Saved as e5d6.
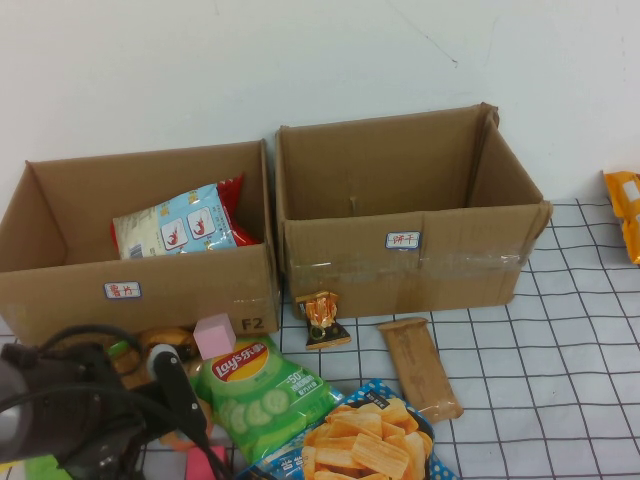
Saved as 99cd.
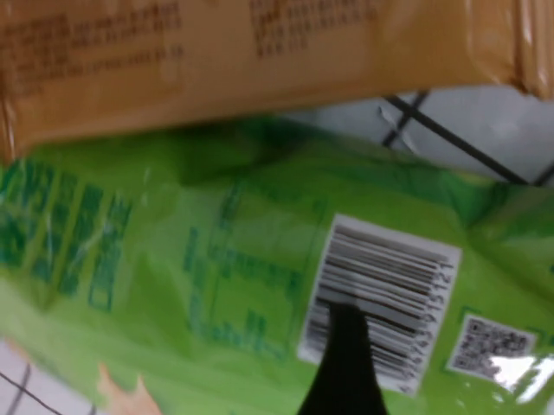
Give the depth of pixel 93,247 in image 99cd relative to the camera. 13.3 cm
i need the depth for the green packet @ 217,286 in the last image 12.7 cm
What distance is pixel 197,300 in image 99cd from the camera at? 12.8 cm
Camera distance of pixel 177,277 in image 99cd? 12.8 cm
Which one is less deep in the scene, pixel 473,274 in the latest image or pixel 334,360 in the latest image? Pixel 334,360 in the latest image
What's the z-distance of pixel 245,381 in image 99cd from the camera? 13.4 cm
